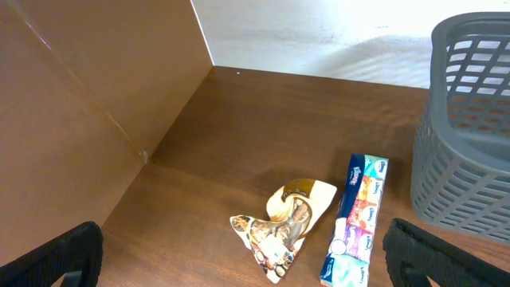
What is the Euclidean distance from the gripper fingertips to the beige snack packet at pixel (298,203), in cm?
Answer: 44.3
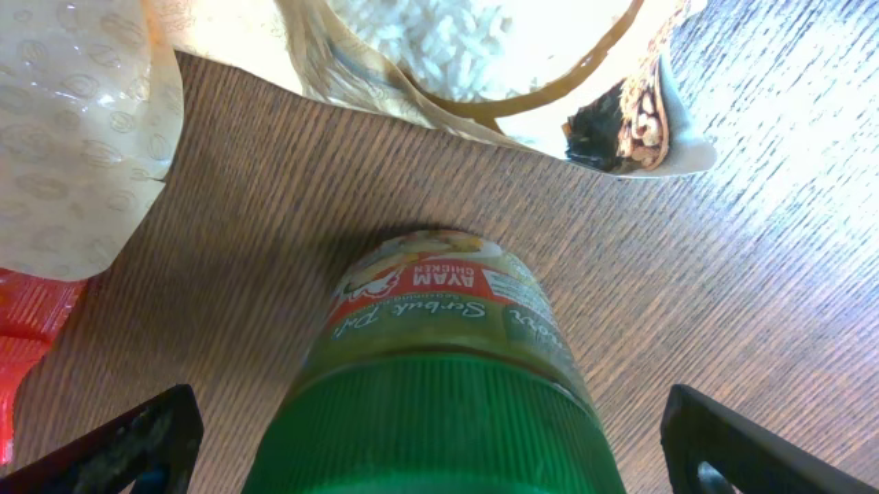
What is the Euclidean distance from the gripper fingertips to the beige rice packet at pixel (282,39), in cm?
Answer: 9.1
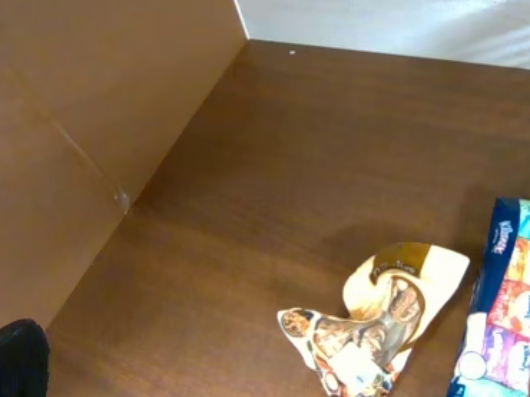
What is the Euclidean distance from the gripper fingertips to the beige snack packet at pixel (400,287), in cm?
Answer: 44.3
